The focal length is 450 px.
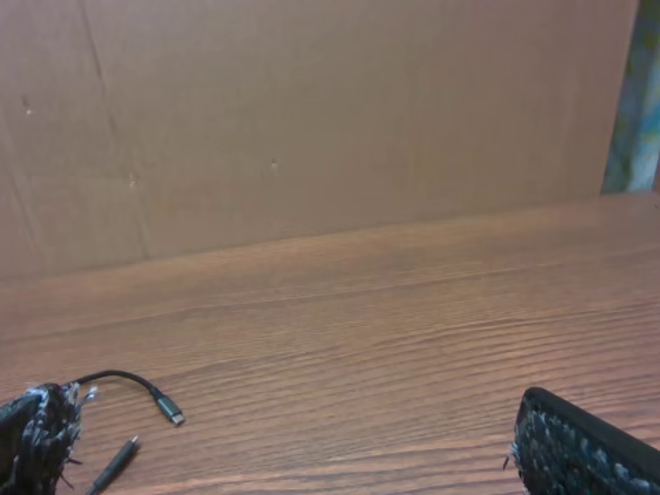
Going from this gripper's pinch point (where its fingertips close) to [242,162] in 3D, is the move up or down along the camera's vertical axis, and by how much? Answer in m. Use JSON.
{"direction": "up", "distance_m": 0.147}

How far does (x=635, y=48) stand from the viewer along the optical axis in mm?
604

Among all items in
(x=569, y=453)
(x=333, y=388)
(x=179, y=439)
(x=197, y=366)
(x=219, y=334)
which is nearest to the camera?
(x=569, y=453)

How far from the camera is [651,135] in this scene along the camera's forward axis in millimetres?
658

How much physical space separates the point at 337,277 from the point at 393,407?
0.210 metres

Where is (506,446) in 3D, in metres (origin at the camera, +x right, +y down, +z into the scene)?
(0.116, 0.131, 0.301)

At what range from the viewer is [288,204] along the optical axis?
62.1 centimetres

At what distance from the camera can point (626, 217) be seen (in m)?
0.607

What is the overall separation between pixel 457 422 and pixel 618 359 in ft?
0.494

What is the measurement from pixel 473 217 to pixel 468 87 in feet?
0.588

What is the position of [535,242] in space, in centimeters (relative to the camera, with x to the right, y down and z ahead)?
(25.2, -0.6, 56.4)

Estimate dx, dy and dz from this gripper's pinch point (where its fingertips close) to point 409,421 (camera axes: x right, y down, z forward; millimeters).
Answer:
(63, 92, 232)

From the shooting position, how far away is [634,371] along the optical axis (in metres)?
0.354

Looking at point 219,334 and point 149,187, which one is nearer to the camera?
point 219,334

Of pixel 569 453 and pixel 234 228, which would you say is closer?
pixel 569 453

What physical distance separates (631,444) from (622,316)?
1.343 feet

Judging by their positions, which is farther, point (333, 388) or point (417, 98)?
point (417, 98)

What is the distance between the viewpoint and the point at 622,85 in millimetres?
623

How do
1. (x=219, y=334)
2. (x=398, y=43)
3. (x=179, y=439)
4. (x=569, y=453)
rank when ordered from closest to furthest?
(x=569, y=453)
(x=179, y=439)
(x=219, y=334)
(x=398, y=43)

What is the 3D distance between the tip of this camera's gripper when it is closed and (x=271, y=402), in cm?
27.6

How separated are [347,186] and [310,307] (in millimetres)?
215

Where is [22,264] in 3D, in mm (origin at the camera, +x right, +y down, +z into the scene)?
(-435, 24, 601)

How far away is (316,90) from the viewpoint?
56.6cm

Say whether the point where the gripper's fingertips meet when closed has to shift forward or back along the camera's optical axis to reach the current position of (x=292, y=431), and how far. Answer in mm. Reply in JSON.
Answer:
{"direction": "forward", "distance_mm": 231}

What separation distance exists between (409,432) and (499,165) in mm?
448

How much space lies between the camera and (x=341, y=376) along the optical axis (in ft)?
1.226

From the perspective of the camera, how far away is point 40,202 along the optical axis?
571 millimetres
